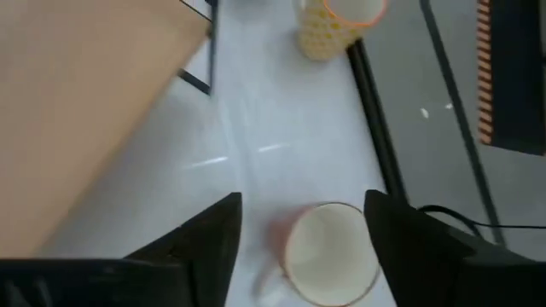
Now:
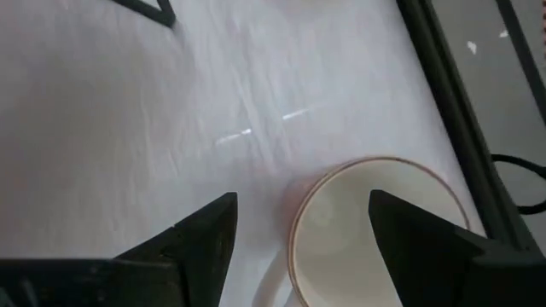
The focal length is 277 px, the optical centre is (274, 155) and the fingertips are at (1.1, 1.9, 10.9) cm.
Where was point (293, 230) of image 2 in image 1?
[285, 243]
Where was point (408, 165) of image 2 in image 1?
[359, 213]
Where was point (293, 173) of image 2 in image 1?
[277, 206]
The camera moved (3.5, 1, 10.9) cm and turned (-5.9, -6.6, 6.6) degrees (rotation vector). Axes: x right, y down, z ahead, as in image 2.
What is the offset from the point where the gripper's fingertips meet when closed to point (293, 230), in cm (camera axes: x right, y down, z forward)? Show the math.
Match in image 1: (285, 243)
Lens distortion: small
With the camera's turn undone = (285, 243) rotated by (5.9, 6.6, -6.6) degrees = (325, 210)
Disparity in x = 325 - 293 = 32 px
Pixels from centre = 325 - 274 = 51 px
Depth = (focal length × move right - pixels from centre × move ahead) / disparity = (277 × 3.5 - 51 × 10.9) / 32 = (969.5 - 555.9) / 32 = 413.6 / 32 = 12.9 cm
Right of the camera = (x - centre x) × depth / focal length = (293 - 274) × 12.9 / 277 = 0.9 cm
Down from the camera = (y - centre y) × depth / focal length = (230 - 155) × 12.9 / 277 = 3.5 cm
From the fingertips = (right, down, depth) - fingertips = (0.9, 3.5, 12.9) - (1.1, 1.9, 10.9) = (-0.2, 1.6, 2.0) cm
Is that point where the fingertips would close? no
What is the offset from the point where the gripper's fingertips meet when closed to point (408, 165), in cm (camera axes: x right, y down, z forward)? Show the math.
Match in image 1: (359, 213)
Lens distortion: small, but the point shifts too little to triangulate reliably
Depth by eye ≈ 13.3 cm
Right of the camera = (x - centre x) × depth / focal length = (408 - 274) × 13.3 / 277 = 6.4 cm
Down from the camera = (y - centre y) × depth / focal length = (165 - 155) × 13.3 / 277 = 0.5 cm
From the fingertips = (right, down, depth) - fingertips = (6.4, 0.5, 13.3) - (1.1, 1.9, 10.9) = (5.3, -1.4, 2.4) cm
Is that point where the fingertips would close? no
